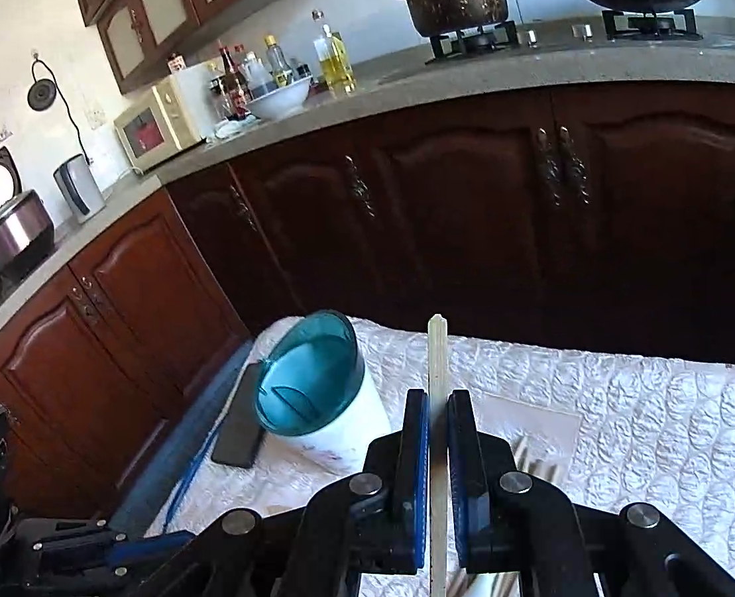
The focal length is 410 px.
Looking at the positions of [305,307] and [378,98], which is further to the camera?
[305,307]

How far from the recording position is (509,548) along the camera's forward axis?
0.063m

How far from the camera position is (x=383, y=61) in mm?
1155

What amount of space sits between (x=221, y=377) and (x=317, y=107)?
110.2cm

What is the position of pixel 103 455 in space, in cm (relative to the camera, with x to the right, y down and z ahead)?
(-89.0, 50.1, 107.3)

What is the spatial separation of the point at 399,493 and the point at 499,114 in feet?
2.191

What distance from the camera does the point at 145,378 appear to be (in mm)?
1211

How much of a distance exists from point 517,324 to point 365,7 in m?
1.079

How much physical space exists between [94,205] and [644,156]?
1.570 meters

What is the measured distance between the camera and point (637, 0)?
484mm

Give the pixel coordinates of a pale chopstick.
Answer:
(437, 360)

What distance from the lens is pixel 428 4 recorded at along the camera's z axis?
671mm

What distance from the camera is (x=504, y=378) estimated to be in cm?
37.9

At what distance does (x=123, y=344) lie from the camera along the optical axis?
1142mm

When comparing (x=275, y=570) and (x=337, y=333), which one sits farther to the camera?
(x=337, y=333)

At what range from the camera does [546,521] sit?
63 millimetres

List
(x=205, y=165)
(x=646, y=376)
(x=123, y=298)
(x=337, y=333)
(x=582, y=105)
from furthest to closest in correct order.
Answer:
1. (x=123, y=298)
2. (x=205, y=165)
3. (x=582, y=105)
4. (x=337, y=333)
5. (x=646, y=376)

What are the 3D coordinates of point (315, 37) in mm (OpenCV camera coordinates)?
(-183, -773, 1038)
